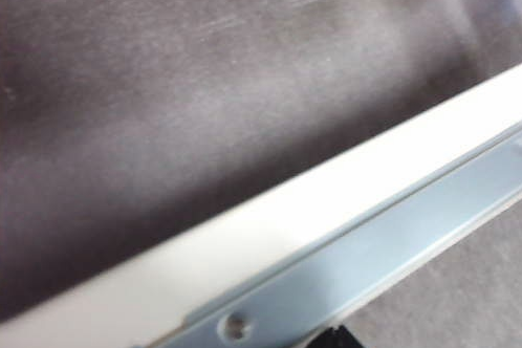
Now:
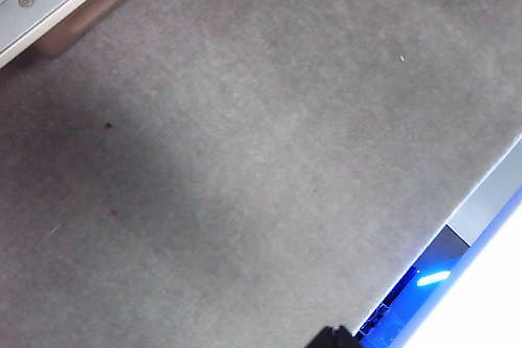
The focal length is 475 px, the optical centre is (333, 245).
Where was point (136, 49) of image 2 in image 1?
out of view
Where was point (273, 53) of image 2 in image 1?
out of view
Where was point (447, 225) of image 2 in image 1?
out of view
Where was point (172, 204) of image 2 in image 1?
out of view
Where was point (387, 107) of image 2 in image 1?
out of view
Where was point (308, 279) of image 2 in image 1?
out of view
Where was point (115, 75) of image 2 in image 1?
out of view
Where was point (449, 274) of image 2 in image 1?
out of view
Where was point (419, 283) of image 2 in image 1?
out of view
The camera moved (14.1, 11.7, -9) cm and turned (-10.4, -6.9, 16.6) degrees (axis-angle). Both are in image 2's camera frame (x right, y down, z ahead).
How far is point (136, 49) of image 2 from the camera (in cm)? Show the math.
Match in image 1: out of view, so can't triangulate
Estimated depth ~ 27.8 cm
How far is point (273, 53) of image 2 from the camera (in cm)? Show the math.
Match in image 1: out of view, so can't triangulate
Estimated depth ~ 29.7 cm
